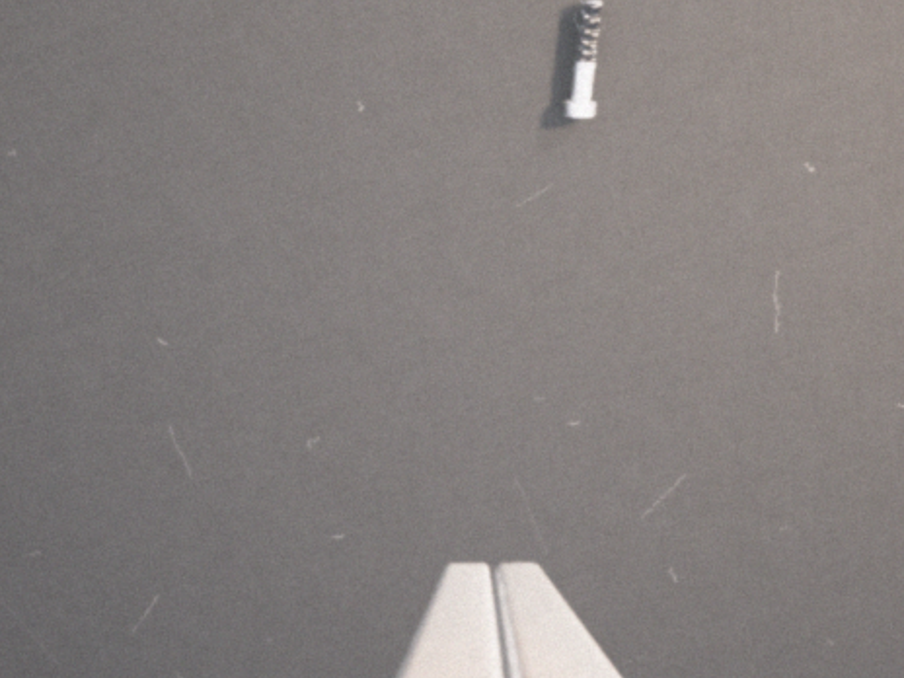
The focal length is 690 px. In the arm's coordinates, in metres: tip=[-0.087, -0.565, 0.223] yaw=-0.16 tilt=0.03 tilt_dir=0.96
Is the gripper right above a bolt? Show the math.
Bolt: pixel (583, 67)
Spot straight below the gripper: (427, 158)
Offset right in the image ≈ 0.075 m
Offset up in the image ≈ 0.045 m
Image right, in the arm's axes = (cos(yaw), sin(yaw)) = (cos(-0.16), sin(-0.16)) = (0.987, -0.159)
Image up, in the arm's axes = (-sin(yaw), cos(yaw)) = (0.159, 0.987)
Move = offset right × image right + offset up × image up = 0.075 × (0.987, -0.159) + 0.045 × (0.159, 0.987) = (0.081, 0.032) m
Target = tip + move = (-0.087, -0.565) + (0.081, 0.032) = (-0.006, -0.533) m
Length of the move = √(0.081² + 0.032²) = 0.087 m
Lined up (within 0.02 m)? 0.087 ≥ 0.02, so no
